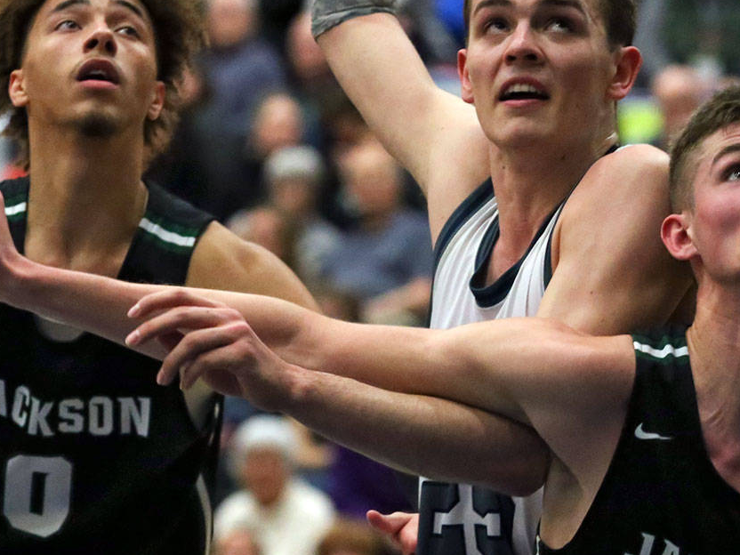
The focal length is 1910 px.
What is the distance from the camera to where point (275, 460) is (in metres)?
9.46

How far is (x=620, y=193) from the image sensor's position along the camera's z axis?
14.8 ft

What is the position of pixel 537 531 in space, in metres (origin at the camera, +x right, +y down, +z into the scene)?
(0.39, 0.60, 4.50)

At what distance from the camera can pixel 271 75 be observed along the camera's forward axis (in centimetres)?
1281

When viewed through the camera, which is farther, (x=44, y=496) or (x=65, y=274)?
(x=44, y=496)

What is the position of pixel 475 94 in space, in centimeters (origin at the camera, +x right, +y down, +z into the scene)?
(26, -45, 473)

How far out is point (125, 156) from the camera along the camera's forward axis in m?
5.41

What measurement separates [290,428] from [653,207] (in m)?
5.91

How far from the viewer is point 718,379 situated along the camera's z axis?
4.21 m

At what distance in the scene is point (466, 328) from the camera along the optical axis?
4321mm

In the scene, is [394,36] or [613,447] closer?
[613,447]

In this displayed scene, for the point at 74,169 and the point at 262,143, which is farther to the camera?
the point at 262,143

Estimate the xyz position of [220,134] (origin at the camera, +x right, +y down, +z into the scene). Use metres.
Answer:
(-0.95, -0.91, 12.18)

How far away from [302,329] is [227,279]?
0.96 meters

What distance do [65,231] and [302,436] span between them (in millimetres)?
5092

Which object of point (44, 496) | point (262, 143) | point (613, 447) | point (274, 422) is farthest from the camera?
point (262, 143)

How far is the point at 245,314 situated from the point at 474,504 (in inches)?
32.5

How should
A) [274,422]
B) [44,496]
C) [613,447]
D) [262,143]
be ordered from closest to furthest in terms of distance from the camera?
[613,447], [44,496], [274,422], [262,143]

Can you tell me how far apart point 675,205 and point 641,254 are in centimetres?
14

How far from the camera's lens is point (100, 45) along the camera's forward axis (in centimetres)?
541

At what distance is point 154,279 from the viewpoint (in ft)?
17.2

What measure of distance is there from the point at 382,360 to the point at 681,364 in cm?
67

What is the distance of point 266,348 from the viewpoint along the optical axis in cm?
415
